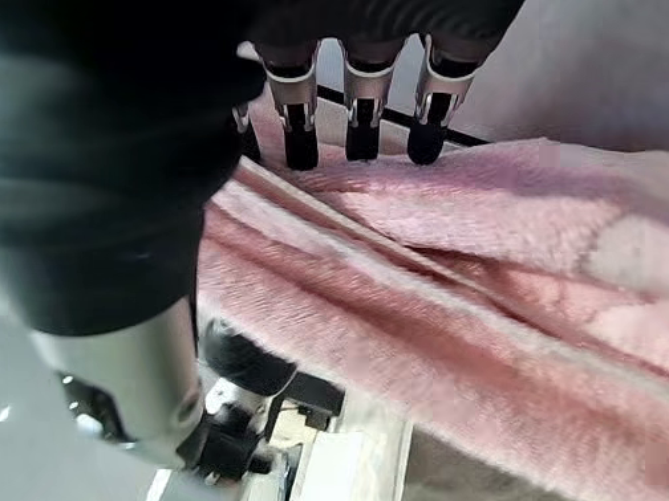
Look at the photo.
the spot at (349,11) range from camera (cm)	7.2
depth of the spot at (177,224) (cm)	7.0
estimated depth of the spot at (268,8) (cm)	6.1
farther of the spot at (567,400) and the spot at (396,489)	spot at (396,489)
the spot at (33,310) depth (cm)	8.4
the spot at (35,284) camera distance (cm)	7.4
